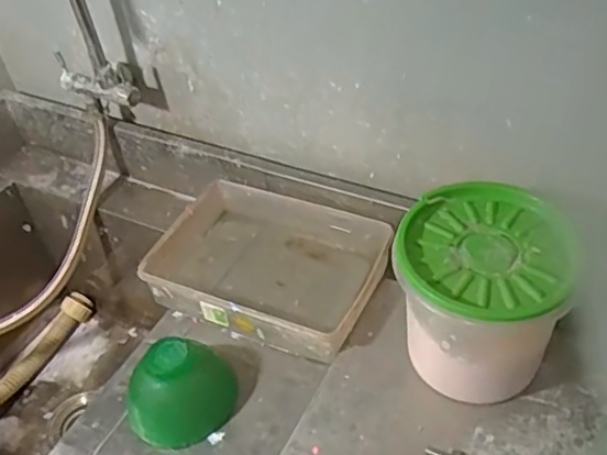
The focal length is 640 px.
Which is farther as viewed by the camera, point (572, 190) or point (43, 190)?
point (43, 190)

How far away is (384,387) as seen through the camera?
2.257 ft

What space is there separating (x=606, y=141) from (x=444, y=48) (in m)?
0.204

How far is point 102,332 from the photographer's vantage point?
3.855ft

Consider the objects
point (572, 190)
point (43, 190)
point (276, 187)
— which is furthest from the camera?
point (43, 190)

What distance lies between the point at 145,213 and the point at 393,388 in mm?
452

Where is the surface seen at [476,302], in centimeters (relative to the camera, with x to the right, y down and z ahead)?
(15.4, 6.7, 56.0)

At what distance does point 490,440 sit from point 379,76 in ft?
1.329

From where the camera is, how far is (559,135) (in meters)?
0.692

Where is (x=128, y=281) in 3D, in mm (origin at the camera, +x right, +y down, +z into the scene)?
(-321, 100, 1180)

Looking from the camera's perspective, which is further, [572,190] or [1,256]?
[1,256]

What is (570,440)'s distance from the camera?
0.625m

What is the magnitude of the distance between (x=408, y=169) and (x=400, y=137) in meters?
0.046

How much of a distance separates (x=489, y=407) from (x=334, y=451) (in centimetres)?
16.7

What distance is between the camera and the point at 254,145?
0.893 meters

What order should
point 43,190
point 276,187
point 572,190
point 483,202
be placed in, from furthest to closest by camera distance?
1. point 43,190
2. point 276,187
3. point 572,190
4. point 483,202

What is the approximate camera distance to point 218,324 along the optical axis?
79.2 centimetres

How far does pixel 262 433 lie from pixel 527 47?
1.636 feet

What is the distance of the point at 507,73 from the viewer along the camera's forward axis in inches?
26.65

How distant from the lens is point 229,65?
81.7 centimetres

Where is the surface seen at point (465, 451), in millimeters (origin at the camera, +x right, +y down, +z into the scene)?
(162, 224, 629)

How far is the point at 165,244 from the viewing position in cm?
83.9

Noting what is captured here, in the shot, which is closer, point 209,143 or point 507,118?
point 507,118
